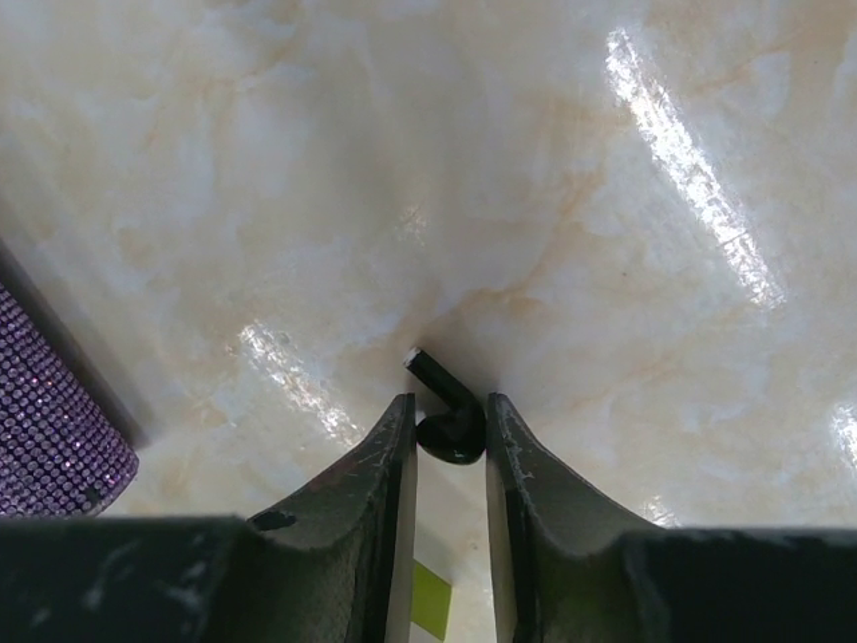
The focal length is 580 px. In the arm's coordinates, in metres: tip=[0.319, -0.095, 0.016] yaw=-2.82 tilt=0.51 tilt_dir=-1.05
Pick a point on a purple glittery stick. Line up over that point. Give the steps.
Purple glittery stick: at (14, 448)
Spot straight below the gripper: (454, 405)
Error right in the image: about -0.101 m
Error up in the image: about -0.003 m
Image right, in the arm's axes = (cos(yaw), sin(yaw)) = (cos(-2.82), sin(-2.82)) = (-0.949, -0.316)
Image up, in the arm's axes = (-sin(yaw), cos(yaw)) = (0.316, -0.949)
Move = error right * image right + error up * image up = -0.101 * (-0.949, -0.316) + (-0.003) * (0.316, -0.949) = (0.095, 0.035) m
Goal = tip + move = (0.319, -0.095) + (0.095, 0.035) = (0.414, -0.060) m
Length of the move = sqrt(0.095^2 + 0.035^2) = 0.101 m
Already lined up (within 0.02 m)? 0.101 >= 0.02, so no
